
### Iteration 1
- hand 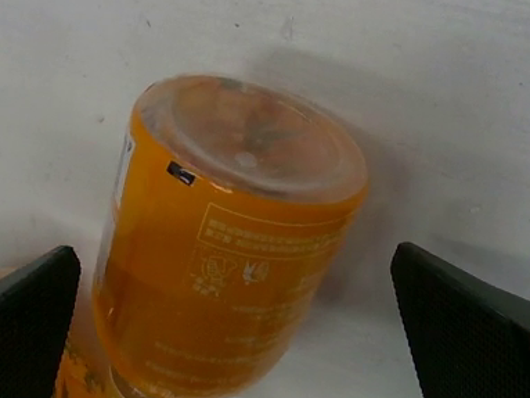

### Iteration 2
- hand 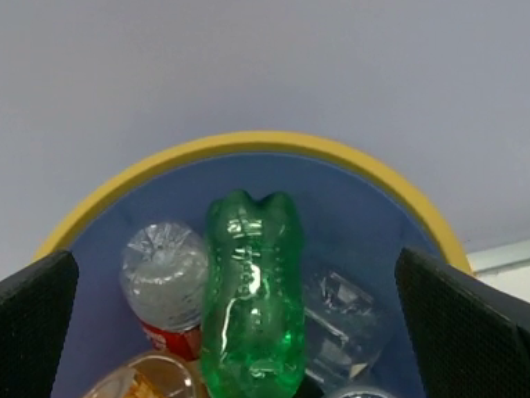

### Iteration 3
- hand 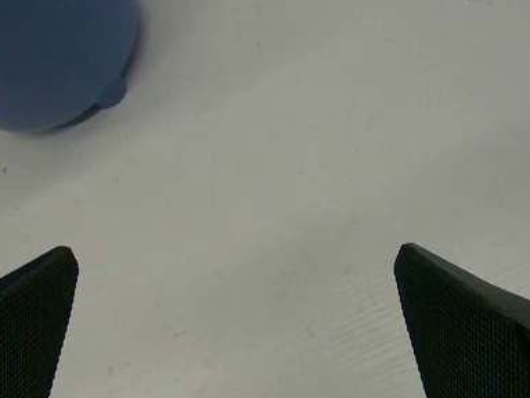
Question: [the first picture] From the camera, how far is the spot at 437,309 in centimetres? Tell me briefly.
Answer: Depth: 12.3 cm.

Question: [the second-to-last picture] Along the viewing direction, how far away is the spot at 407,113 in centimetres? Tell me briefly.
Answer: 41.0 cm, roughly.

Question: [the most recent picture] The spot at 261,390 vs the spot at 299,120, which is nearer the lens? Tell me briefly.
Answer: Looks like the spot at 261,390.

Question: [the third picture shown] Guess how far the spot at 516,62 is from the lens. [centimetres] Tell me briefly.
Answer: 39.4 cm or so.

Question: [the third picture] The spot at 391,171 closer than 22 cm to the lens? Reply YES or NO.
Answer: NO

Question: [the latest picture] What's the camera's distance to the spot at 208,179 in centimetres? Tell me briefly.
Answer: I'd estimate 44.2 cm.

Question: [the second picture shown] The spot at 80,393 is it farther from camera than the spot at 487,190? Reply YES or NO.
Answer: NO

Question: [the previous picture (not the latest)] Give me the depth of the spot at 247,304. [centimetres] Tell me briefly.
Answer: 30.3 cm, roughly.

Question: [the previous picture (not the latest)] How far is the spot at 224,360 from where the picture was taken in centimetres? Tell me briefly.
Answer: I'd say 29.3 cm.

